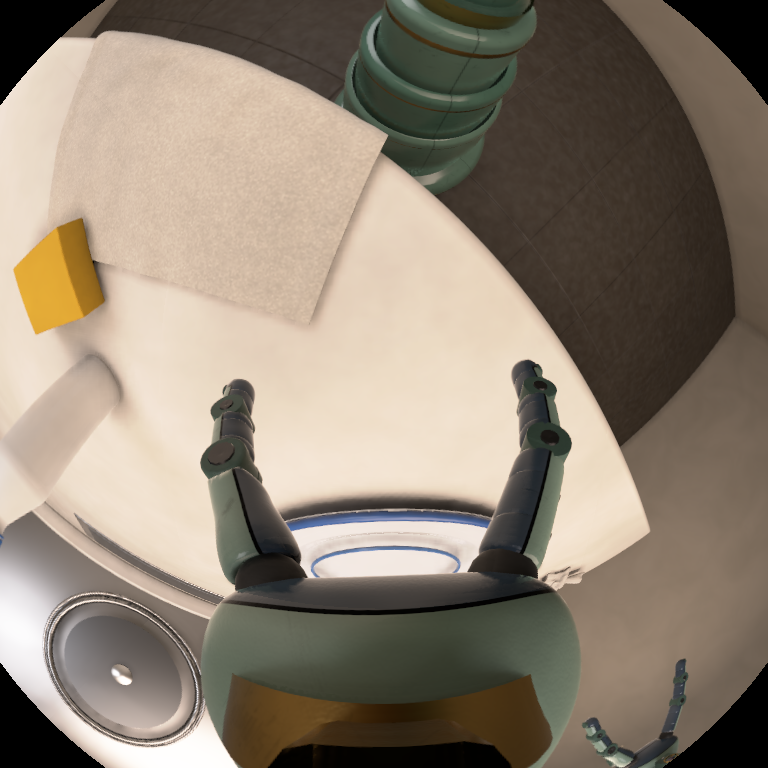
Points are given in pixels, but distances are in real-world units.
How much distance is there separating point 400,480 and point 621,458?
317mm

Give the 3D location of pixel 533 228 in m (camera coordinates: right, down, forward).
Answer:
(0.574, -0.597, 0.882)

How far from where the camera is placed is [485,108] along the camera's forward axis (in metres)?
0.268

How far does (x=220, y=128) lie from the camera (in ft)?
0.331

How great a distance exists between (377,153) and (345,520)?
1.026ft

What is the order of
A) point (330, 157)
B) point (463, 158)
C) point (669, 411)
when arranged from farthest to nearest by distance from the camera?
1. point (669, 411)
2. point (463, 158)
3. point (330, 157)

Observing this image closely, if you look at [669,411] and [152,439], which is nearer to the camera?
[152,439]

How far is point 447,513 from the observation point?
11.25 inches

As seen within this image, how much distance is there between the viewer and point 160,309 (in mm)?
168

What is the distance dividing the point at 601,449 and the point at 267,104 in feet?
1.468

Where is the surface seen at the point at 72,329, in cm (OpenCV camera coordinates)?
(-32.3, -5.6, 16.4)

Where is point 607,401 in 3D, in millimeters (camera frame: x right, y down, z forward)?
(1374, 108, 1382)

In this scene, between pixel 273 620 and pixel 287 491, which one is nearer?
pixel 273 620

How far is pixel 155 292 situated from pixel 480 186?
3.409 ft

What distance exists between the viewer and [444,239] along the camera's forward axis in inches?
6.08

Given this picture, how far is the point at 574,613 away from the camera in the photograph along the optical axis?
1196mm

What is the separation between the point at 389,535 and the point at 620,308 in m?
1.486

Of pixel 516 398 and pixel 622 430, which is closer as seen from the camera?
pixel 516 398

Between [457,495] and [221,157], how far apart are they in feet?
1.210

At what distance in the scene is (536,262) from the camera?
0.959 m

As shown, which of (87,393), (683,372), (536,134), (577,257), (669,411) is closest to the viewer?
(87,393)

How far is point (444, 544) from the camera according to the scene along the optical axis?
1.206 ft

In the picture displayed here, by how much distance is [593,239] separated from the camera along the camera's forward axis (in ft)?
2.883
